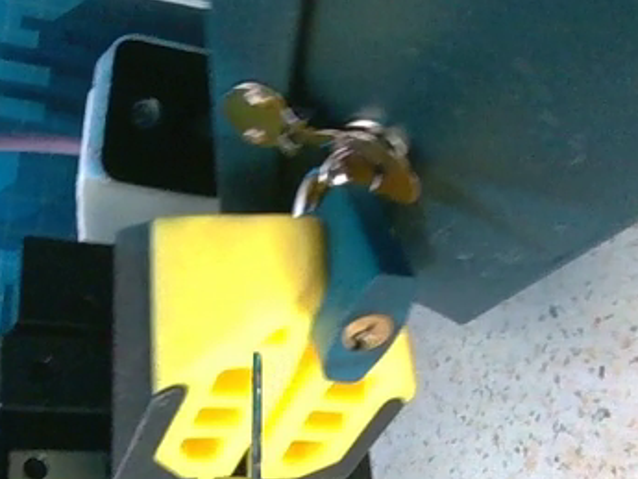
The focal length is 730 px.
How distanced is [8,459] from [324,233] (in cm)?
9.9

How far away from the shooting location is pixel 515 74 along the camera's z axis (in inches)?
4.00

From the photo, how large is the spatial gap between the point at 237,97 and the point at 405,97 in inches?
1.17

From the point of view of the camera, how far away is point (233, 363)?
12.5 cm

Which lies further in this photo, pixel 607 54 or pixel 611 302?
pixel 611 302

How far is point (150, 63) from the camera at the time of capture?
0.199m

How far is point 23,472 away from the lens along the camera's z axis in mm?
164

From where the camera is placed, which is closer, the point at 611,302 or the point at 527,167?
the point at 527,167

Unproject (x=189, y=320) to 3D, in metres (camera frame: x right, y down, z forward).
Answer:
(-0.022, 0.014, 0.122)

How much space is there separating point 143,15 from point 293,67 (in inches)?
31.54

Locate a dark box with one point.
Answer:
[542, 0]

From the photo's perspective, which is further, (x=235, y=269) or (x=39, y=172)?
(x=39, y=172)

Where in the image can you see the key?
(257,407)

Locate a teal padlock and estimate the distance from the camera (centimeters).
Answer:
(357, 282), 11.6 centimeters

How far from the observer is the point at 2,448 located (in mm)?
164

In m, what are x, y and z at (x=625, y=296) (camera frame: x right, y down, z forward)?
(0.086, 0.016, 0.212)

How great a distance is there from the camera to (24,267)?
0.577 feet

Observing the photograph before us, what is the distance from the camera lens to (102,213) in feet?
0.640

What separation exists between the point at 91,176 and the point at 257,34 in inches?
3.84

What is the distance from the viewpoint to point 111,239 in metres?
0.200
